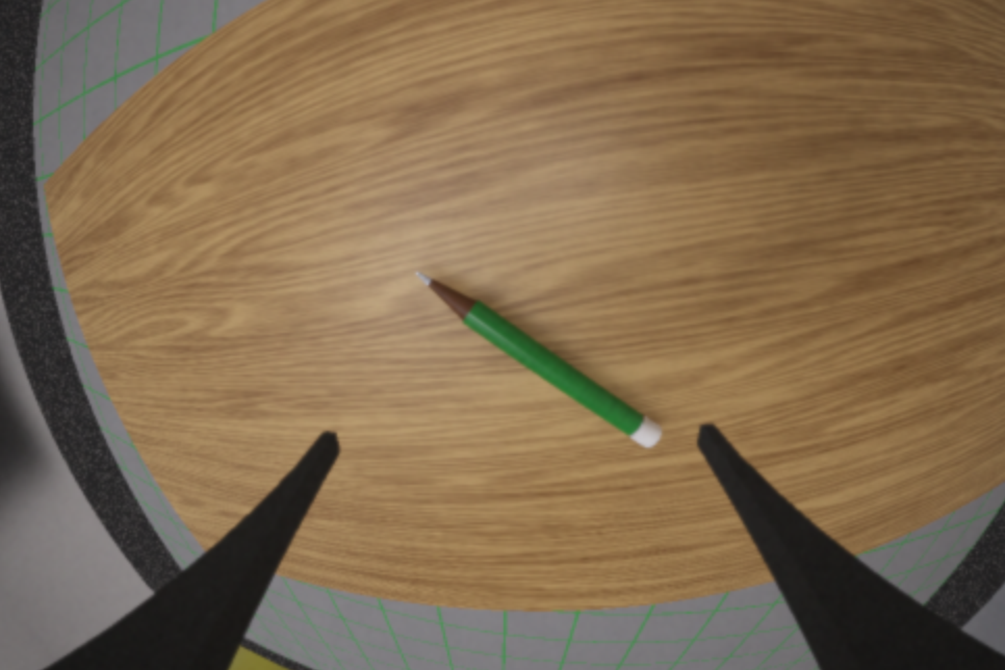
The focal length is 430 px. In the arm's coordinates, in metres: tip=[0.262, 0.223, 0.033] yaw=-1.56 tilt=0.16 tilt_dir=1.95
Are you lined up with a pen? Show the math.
Pen: at (548, 365)
Going straight down, the gripper lands at: (535, 364)
Error right in the image ≈ 0.004 m
Error up in the image ≈ 0.000 m
Image right, in the arm's axes = (cos(yaw), sin(yaw)) = (cos(-1.56), sin(-1.56)) = (0.011, -1.000)
Image up, in the arm's axes = (-sin(yaw), cos(yaw)) = (1.000, 0.011)
Move = error right × image right + error up × image up = 0.004 × (0.011, -1.000) + 0.000 × (1.000, 0.011) = (0.000, -0.004) m
Target = tip + move = (0.262, 0.223) + (0.000, -0.004) = (0.262, 0.219) m
Length of the move = √(0.000² + (-0.004)²) = 0.004 m
Lined up (within 0.02 m)? 0.004 < 0.02, so yes
